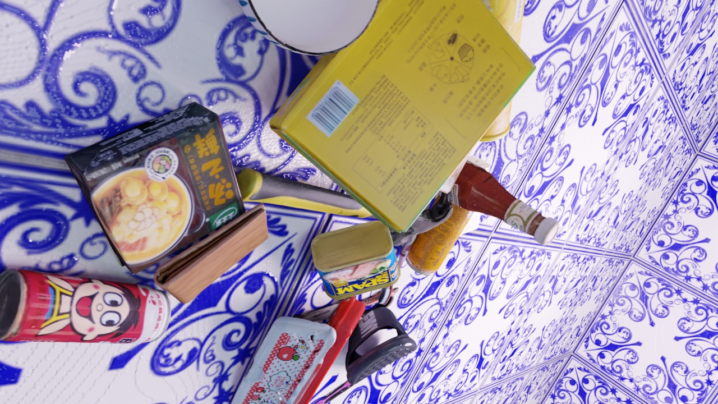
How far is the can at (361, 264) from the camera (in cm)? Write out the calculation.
Edges: (316, 269), (394, 248)
Real size: about 10.1 cm
Size in the image = sqrt((394 - 316)^2 + (269 - 248)^2) = 81 px
Focal length: about 510 px
Distance = focal length * real size / size in the image = 510 * 10.1 / 81 = 63.6 cm
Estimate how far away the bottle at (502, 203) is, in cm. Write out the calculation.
Edges: (455, 177), (559, 225)
Real size: about 14.9 cm
Size in the image = sqrt((559 - 455)^2 + (225 - 177)^2) = 115 px
Distance = focal length * real size / size in the image = 510 * 14.9 / 115 = 66.1 cm
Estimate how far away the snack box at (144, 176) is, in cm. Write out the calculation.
Edges: (96, 216), (227, 148)
Real size: about 12.7 cm
Size in the image = sqrt((227 - 96)^2 + (216 - 148)^2) = 148 px
Distance = focal length * real size / size in the image = 510 * 12.7 / 148 = 43.8 cm
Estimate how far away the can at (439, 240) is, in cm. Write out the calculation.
Edges: (456, 205), (415, 271)
Real size: about 11.7 cm
Size in the image = sqrt((456 - 415)^2 + (271 - 205)^2) = 78 px
Distance = focal length * real size / size in the image = 510 * 11.7 / 78 = 76.5 cm
